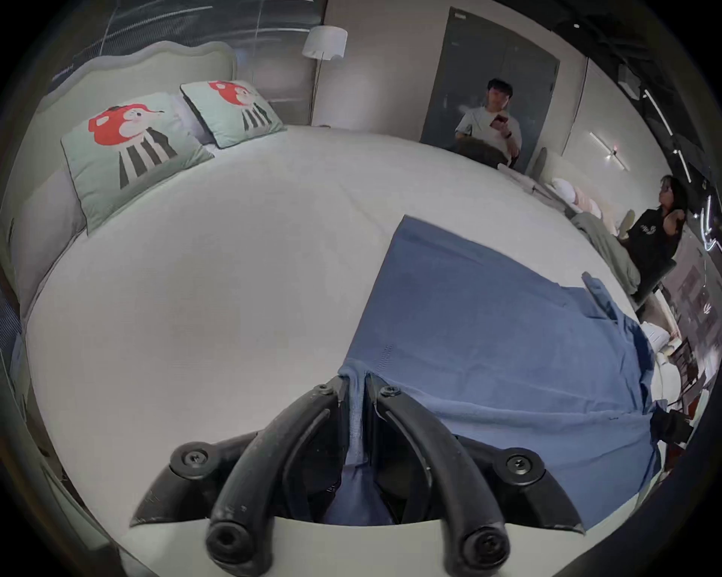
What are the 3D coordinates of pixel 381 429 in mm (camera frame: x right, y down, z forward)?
(8, 58, 75)

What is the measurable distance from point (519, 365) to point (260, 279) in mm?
253

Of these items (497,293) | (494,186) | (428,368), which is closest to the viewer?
(428,368)

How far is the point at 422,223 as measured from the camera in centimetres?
28.3

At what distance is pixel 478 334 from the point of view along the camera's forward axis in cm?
17.1

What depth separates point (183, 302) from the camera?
15.0cm

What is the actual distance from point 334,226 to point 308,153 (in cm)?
39.2

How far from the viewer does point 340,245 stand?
227 millimetres

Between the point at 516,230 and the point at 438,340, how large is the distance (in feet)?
1.16

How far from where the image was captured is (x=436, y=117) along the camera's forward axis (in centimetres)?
185.5

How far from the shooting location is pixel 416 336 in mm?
164

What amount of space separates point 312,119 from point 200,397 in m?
2.96

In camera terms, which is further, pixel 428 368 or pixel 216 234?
pixel 216 234

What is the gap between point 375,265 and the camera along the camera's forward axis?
212 mm

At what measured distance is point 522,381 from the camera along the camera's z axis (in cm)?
14.3

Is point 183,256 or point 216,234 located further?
point 216,234

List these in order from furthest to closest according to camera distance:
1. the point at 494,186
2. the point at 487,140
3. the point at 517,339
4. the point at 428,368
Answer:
1. the point at 487,140
2. the point at 494,186
3. the point at 517,339
4. the point at 428,368

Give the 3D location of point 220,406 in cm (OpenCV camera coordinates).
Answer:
(-9.2, 7.7, 10.6)

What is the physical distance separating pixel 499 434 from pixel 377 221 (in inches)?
10.54

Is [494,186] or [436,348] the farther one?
[494,186]

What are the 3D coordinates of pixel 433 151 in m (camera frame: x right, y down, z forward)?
(0.317, -0.607, 0.792)

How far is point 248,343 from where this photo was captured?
0.14 metres

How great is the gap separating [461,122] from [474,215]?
167.8 cm
